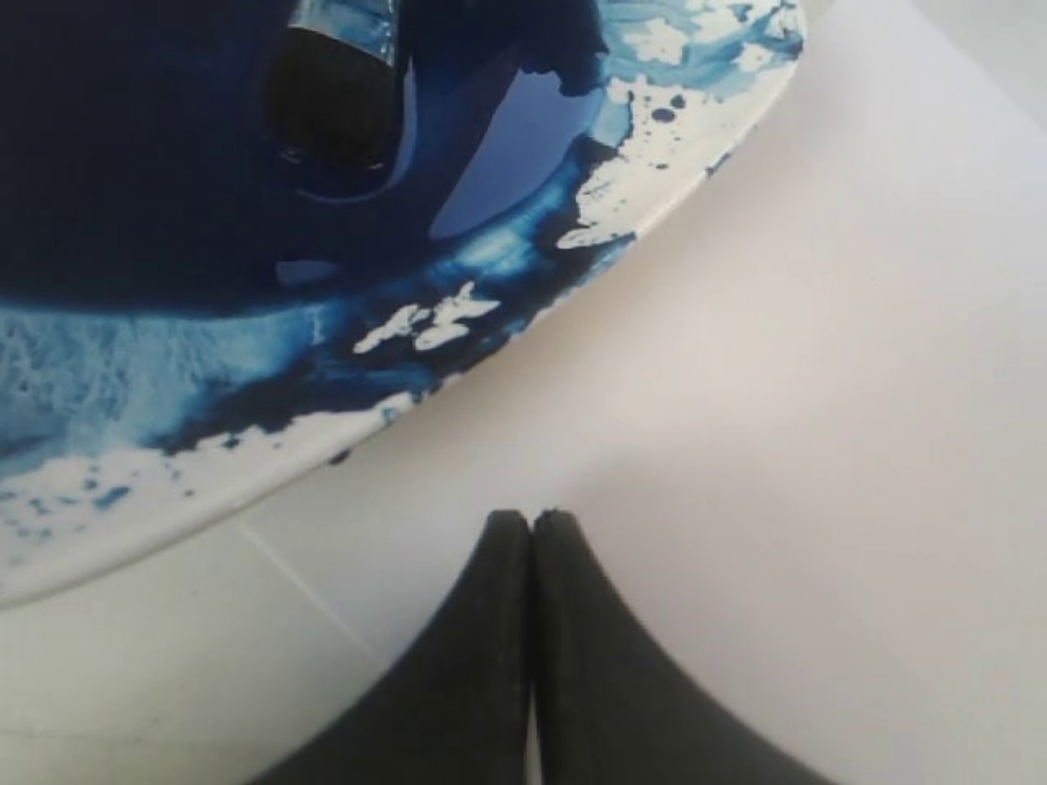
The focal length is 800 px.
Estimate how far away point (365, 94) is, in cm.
14.9
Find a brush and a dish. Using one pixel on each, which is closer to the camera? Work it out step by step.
Brush: pixel (332, 85), depth ≈ 14.7 cm
Dish: pixel (175, 383), depth ≈ 10.8 cm
Compare the depths: 10.8 < 14.7
Closer: dish
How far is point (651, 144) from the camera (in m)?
0.178
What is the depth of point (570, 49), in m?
0.191
